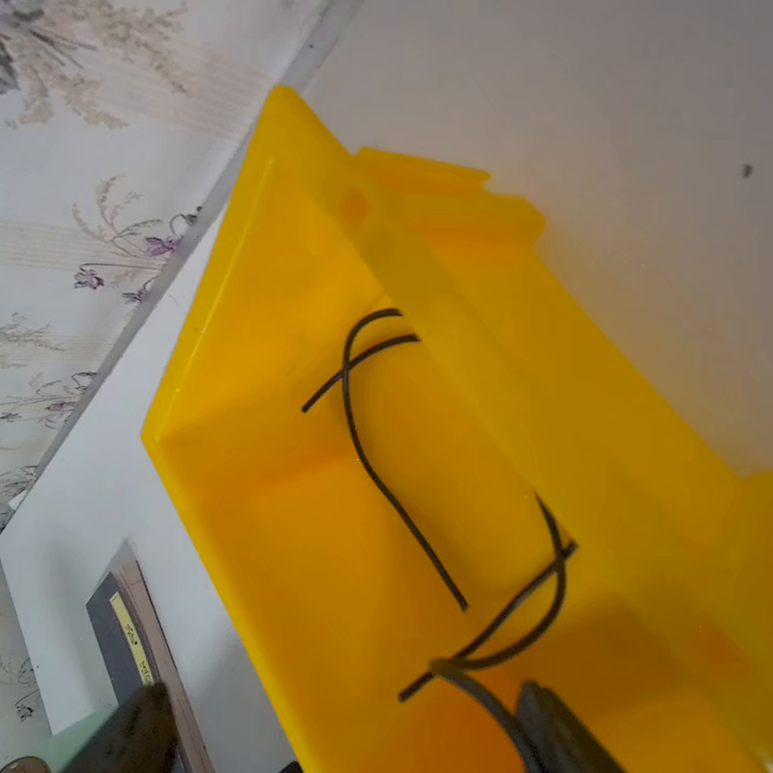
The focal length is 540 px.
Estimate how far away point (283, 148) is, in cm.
11.3
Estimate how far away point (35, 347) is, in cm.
38.7
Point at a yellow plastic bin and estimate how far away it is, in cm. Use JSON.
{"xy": [365, 240], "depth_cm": 10.2}
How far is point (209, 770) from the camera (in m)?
0.375
